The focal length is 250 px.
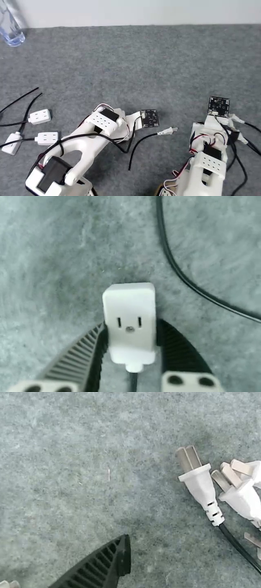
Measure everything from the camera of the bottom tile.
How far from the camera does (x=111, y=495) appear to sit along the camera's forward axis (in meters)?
0.166

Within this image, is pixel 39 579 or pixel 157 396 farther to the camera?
pixel 157 396

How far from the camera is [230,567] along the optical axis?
0.513 feet

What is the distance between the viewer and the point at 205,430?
7.25 inches

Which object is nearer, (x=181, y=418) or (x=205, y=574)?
(x=205, y=574)

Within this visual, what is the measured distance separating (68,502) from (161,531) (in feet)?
0.202

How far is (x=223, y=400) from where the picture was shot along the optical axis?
0.633 feet

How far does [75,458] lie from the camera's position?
0.172 metres

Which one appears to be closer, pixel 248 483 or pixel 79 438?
pixel 248 483

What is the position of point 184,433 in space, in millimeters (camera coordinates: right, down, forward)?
(39, -40, 182)

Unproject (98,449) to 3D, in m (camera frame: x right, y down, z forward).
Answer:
(-0.021, -0.027, 0.175)

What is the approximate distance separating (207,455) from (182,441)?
0.80 inches

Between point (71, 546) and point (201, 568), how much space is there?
0.268 feet

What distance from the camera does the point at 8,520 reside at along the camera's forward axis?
0.517 feet

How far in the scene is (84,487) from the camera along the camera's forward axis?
0.546ft

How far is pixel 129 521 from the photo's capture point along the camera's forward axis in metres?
0.162

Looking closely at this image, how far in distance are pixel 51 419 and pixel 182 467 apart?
0.094m

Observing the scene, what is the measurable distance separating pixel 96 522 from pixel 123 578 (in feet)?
0.124

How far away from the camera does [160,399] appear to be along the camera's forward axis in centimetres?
19.0

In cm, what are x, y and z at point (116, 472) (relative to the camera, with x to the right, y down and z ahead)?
(-0.9, -1.2, 17.1)

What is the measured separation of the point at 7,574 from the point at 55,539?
31mm
